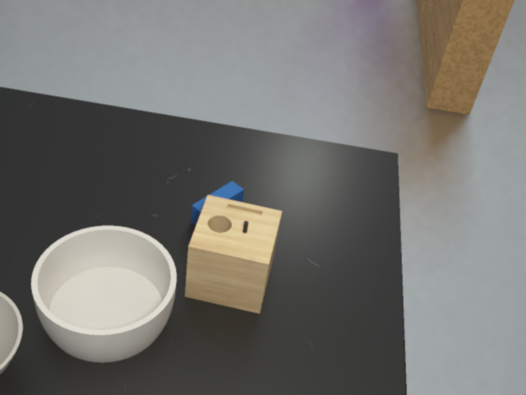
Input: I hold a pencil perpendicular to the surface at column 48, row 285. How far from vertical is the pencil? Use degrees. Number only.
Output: 80
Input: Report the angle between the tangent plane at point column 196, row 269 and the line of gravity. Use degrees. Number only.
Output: 0
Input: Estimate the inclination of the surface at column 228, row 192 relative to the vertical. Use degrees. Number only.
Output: 89
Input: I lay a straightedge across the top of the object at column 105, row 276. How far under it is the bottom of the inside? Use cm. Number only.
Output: 5
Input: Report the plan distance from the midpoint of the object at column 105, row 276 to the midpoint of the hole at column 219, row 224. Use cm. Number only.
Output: 11
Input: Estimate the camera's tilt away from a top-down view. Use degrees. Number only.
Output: 47
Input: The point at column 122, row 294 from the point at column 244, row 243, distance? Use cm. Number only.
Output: 13
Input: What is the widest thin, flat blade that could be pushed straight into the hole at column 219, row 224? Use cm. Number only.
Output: 2
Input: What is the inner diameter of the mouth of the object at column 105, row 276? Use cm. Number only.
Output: 11
